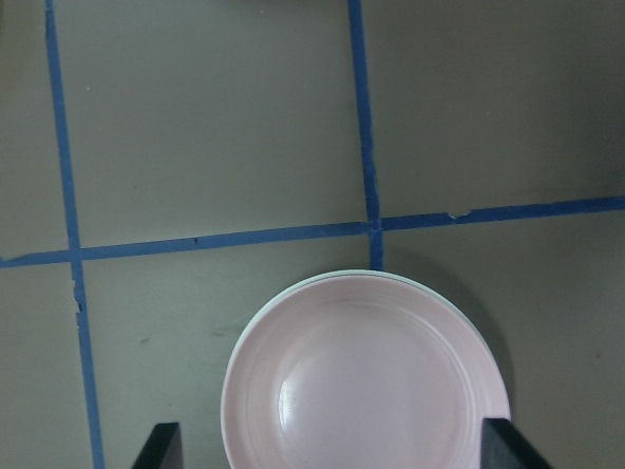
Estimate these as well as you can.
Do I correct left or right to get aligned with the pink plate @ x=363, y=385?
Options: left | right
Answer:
right
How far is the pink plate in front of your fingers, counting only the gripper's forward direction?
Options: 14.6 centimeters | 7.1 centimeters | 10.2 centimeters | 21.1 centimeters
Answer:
21.1 centimeters
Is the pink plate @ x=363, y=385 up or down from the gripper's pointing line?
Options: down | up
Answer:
down
